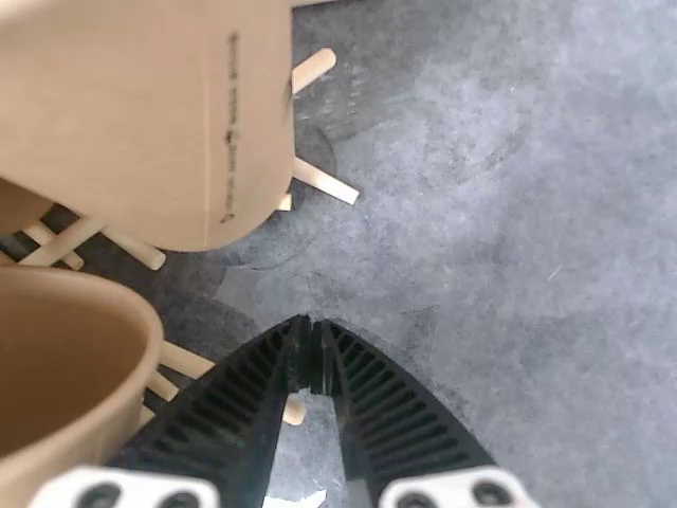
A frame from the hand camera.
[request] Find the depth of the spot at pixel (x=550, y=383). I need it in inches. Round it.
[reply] 5 inches
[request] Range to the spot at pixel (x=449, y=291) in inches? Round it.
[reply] 6 inches
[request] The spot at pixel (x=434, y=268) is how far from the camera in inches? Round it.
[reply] 6 inches
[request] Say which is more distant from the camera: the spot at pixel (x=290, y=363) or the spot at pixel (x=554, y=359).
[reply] the spot at pixel (x=554, y=359)
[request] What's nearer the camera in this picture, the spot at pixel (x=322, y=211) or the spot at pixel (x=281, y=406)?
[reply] the spot at pixel (x=281, y=406)
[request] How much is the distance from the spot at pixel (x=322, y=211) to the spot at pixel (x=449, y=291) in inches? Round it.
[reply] 2 inches
